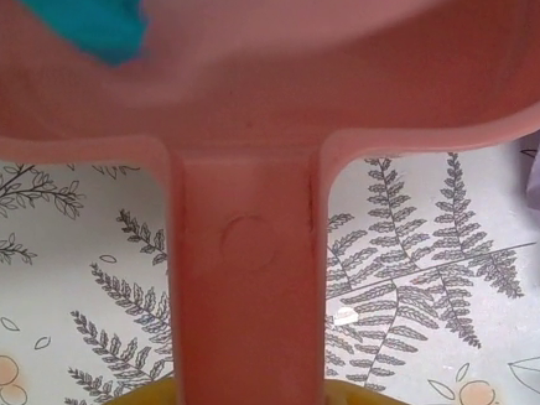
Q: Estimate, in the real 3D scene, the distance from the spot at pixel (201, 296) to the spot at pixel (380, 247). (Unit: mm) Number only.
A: 79
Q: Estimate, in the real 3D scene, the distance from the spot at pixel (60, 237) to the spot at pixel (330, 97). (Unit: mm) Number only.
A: 91
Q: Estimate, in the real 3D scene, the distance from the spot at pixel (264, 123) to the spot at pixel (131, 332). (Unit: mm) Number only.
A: 82
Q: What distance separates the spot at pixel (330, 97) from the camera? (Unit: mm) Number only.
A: 115
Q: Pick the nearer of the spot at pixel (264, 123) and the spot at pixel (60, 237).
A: spot at pixel (264, 123)
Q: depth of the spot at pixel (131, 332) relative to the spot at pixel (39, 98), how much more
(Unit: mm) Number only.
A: 40
